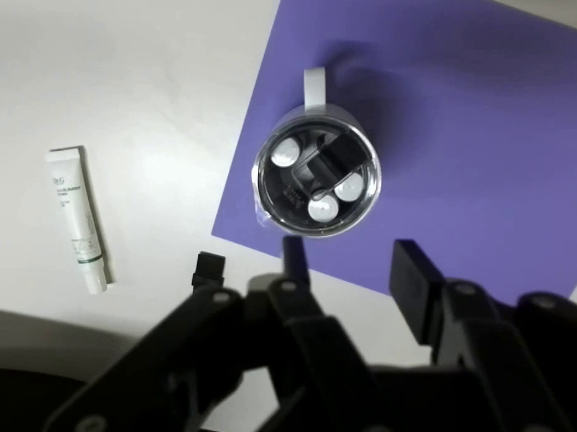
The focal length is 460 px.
> Is there a purple sheet in this image?
Yes
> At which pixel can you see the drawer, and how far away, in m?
I can't spot any drawer.
> Please tell me the depth of the spot at (124, 199) as seen from the camera.
0.427 meters
